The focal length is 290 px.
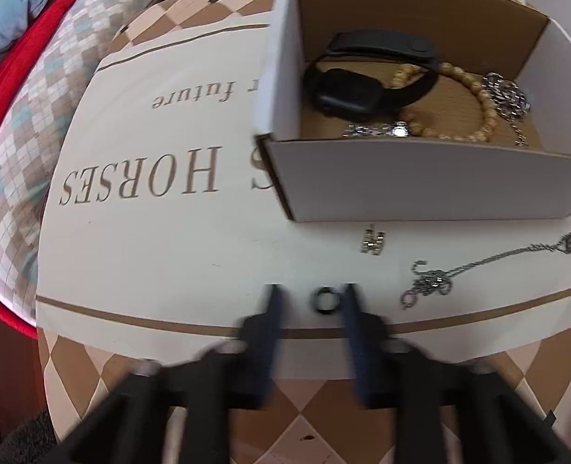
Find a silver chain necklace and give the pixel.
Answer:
(431, 281)

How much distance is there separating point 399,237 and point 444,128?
76mm

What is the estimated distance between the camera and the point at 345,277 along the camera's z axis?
13.2 cm

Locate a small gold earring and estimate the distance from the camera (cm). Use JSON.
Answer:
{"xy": [373, 243], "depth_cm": 13.3}

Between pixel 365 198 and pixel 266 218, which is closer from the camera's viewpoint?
pixel 365 198

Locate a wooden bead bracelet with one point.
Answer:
(466, 80)

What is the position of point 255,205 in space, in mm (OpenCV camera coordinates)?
(-16, -14, 148)

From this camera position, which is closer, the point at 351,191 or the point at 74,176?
the point at 351,191

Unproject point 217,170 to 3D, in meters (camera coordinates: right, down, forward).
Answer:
(-0.039, -0.035, 0.158)

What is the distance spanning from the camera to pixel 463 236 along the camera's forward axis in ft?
0.42

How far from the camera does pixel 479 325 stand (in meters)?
0.11

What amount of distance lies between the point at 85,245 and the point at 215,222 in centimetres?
10.1

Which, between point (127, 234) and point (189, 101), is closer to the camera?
point (127, 234)

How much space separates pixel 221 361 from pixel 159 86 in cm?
20.6

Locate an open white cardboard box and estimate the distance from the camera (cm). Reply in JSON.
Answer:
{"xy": [448, 186], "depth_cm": 9.2}

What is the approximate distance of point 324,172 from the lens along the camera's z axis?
90 millimetres

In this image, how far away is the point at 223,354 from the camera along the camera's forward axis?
0.08m

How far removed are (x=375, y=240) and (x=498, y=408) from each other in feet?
0.32

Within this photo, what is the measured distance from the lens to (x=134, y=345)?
0.14 metres

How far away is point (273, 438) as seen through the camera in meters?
0.11

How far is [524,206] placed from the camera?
0.338ft

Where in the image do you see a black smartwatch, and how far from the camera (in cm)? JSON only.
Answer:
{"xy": [355, 88], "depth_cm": 14.5}

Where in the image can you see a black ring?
(324, 298)
